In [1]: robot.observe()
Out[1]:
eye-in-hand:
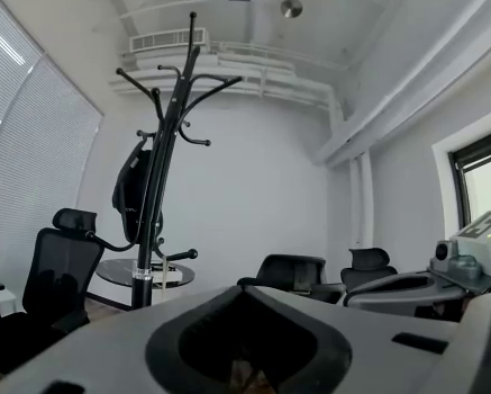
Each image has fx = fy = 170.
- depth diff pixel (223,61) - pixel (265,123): -0.4 m.
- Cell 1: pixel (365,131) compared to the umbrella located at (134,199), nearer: The umbrella located at (134,199).
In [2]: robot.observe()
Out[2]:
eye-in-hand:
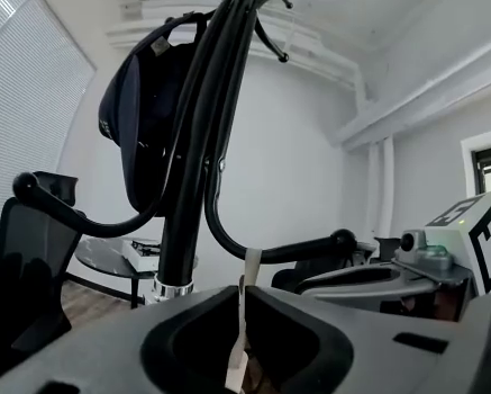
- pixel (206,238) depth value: 1.5 m.
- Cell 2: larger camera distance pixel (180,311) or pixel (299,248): Pixel (299,248).
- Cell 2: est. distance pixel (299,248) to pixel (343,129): 1.9 m.
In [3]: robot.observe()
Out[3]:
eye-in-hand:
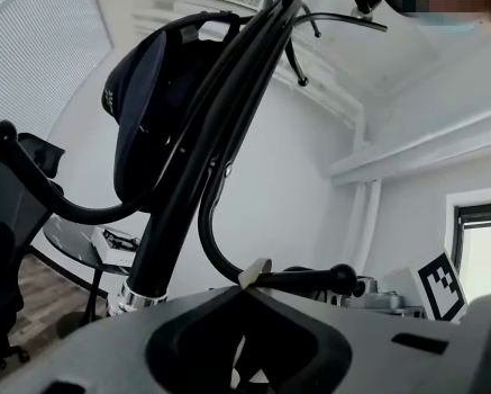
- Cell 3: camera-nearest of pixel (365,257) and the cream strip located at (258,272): The cream strip located at (258,272).
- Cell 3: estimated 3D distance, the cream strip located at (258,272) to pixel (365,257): 1.6 m.
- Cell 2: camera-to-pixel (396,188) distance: 1.2 m.
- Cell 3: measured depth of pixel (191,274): 1.4 m.
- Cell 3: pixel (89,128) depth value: 1.3 m.
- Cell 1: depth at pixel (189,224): 1.7 m.
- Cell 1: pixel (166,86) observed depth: 1.8 m.
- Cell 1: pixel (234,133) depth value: 2.0 m.
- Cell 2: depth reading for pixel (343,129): 1.6 m.
